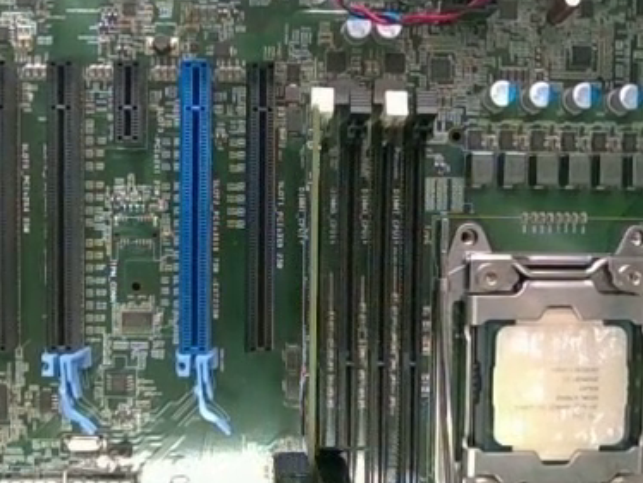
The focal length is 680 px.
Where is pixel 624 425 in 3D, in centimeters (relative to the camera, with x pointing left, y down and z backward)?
(-9.8, 6.0, -22.3)

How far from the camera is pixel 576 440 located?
8.66 inches

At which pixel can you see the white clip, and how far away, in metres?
(327, 102), 0.202 metres

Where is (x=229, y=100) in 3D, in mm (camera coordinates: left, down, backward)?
(30, -45, -216)

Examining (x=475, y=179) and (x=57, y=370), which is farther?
(x=475, y=179)

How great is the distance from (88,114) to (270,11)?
66mm

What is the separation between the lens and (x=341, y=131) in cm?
21.5

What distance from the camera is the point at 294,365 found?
0.218 metres

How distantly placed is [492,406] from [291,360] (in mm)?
66

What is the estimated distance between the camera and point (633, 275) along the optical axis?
0.732 feet

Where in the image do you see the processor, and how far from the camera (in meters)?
[563,385], 0.219 meters

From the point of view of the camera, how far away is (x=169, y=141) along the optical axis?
0.701ft

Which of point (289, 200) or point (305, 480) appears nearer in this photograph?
point (305, 480)

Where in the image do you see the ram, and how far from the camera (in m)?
[313, 287], 0.213 m

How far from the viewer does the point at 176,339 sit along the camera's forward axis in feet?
0.702

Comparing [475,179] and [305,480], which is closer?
[305,480]

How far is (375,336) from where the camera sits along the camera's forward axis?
218mm

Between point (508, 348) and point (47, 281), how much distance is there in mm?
147

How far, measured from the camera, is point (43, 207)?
210mm
